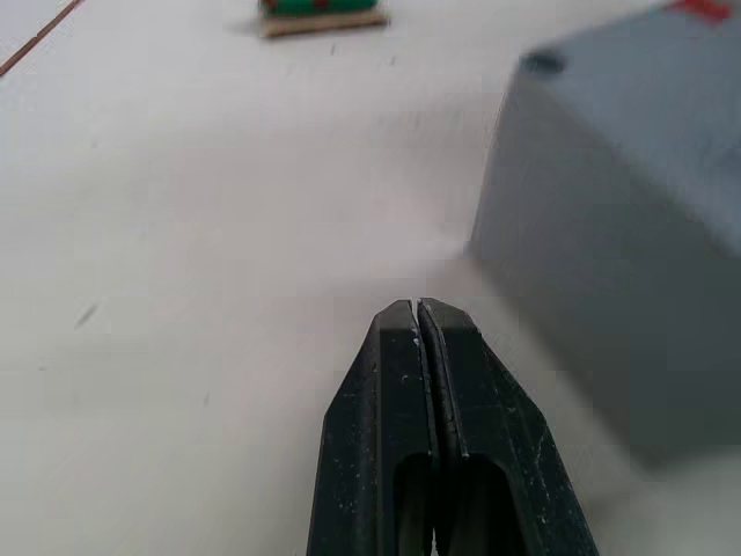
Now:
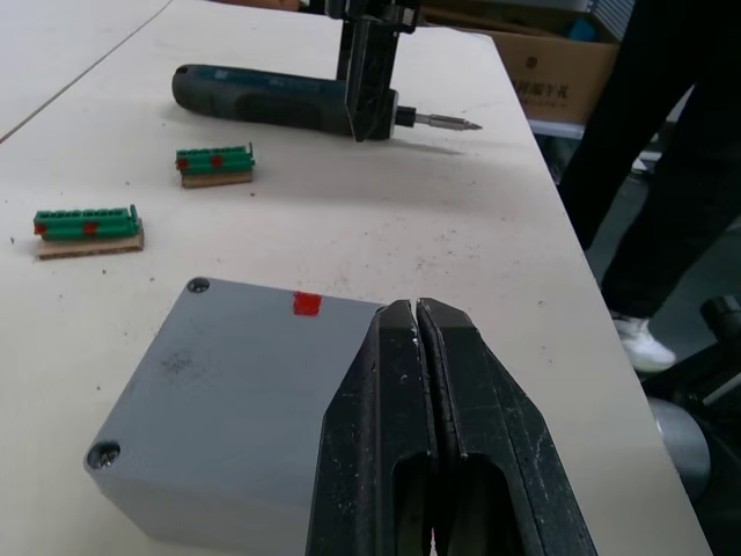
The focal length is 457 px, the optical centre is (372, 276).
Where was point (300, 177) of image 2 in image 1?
out of view
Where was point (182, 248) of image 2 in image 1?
[423, 29]
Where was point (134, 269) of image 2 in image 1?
[372, 48]
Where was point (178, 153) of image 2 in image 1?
out of view
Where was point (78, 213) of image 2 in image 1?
out of view
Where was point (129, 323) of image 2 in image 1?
[386, 105]
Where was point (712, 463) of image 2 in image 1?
out of view
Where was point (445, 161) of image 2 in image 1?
out of view
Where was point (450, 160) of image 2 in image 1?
out of view
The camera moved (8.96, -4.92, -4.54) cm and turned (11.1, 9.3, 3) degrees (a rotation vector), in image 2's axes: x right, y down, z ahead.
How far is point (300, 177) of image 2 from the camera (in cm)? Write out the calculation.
In image 1: out of view, so can't triangulate
Depth ≈ 31.1 cm
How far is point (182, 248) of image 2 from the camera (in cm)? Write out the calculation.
In image 1: (423, 29)
Lens distortion: small
Corrected for the turn = (423, 29) rotated by (-11.1, -9.3, -3) degrees = (338, 134)
Disparity in x = 338 - 182 = 156 px
Pixels from centre = 338 - 372 = -34 px
Depth = (focal length × move right - pixels from centre × move ahead) / disparity = (457 × 8.96 - (-34) × (-4.54)) / 156 = (4094.72 - 154.36) / 156 = 3940.36 / 156 = 25.3 cm
